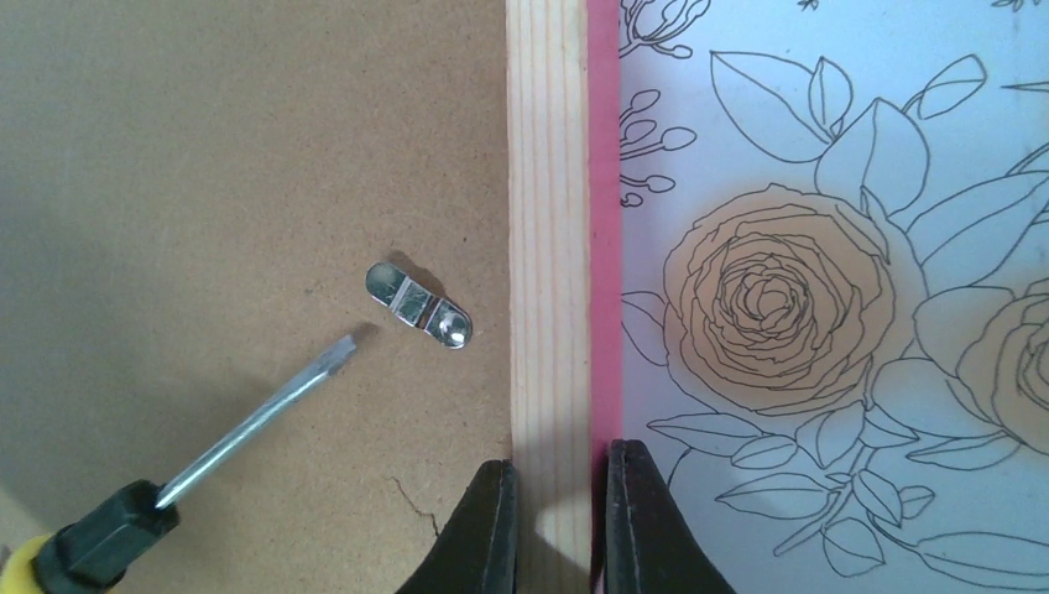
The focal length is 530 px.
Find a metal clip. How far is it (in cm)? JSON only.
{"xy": [427, 312], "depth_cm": 10.0}
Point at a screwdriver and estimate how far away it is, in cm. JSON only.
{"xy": [74, 562], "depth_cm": 9.4}
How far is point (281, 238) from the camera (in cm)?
11.7
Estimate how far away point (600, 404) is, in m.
0.087
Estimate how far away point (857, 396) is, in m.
0.085
